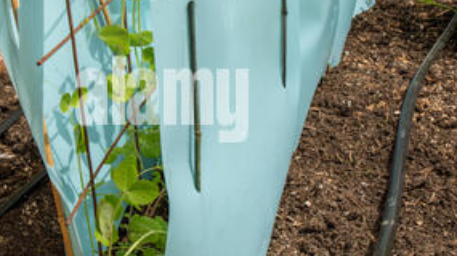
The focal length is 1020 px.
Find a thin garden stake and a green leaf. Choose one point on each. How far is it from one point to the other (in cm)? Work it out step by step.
Thin garden stake: at (61, 216), depth ≈ 129.6 cm
Green leaf: at (108, 220), depth ≈ 128.7 cm
Offset in the image plane ≈ 6.0 cm
Depth offset = 129.6 − 128.7 = 0.9 cm
Straight-line distance = √(offset in the image plane² + depth offset²) = √(6.0² + 0.9²) = 6.1 cm
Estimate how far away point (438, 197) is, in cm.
172.5
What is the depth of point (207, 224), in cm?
127.5
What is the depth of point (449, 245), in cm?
159.7
